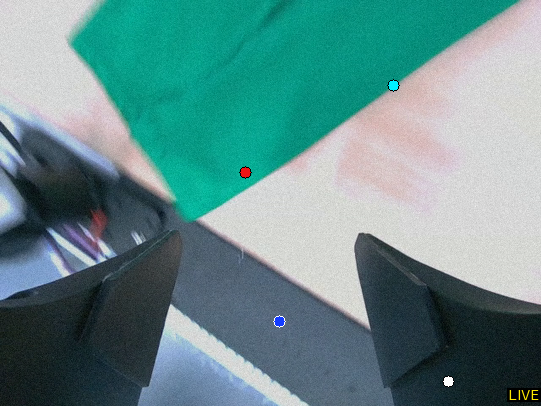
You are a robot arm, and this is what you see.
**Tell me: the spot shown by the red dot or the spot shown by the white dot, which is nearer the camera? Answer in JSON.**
{"answer": "spot shown by the white dot"}

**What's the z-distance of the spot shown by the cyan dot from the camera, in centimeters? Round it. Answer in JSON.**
{"answer_cm": 23}

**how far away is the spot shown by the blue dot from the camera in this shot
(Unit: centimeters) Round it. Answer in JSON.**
{"answer_cm": 31}

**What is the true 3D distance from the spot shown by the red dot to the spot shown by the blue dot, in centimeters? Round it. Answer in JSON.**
{"answer_cm": 14}

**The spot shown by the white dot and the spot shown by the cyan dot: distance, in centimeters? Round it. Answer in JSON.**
{"answer_cm": 20}

